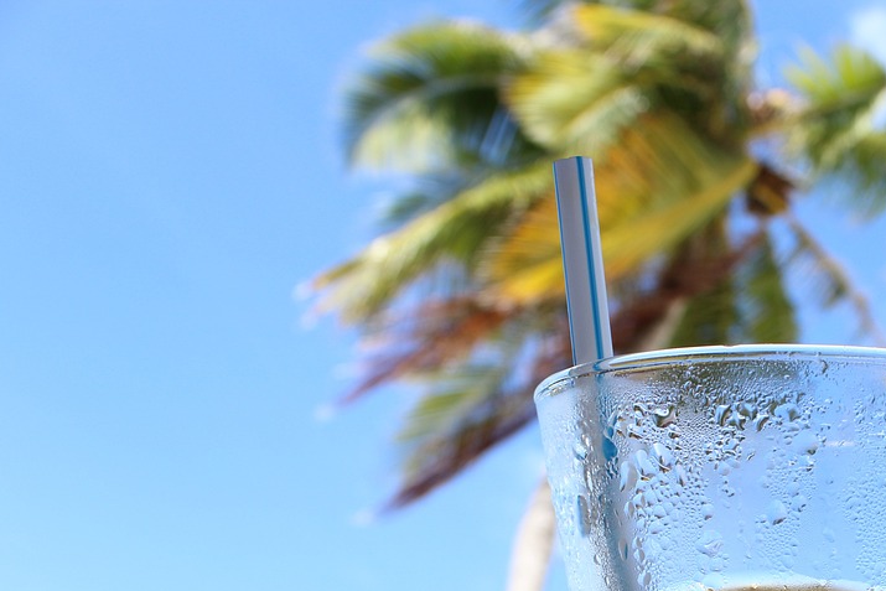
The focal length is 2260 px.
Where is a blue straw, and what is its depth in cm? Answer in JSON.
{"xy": [583, 260], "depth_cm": 40.1}
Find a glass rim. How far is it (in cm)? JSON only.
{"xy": [801, 351], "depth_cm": 36.0}
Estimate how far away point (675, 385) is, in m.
0.36
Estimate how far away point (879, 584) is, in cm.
36.7
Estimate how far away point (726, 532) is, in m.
0.36
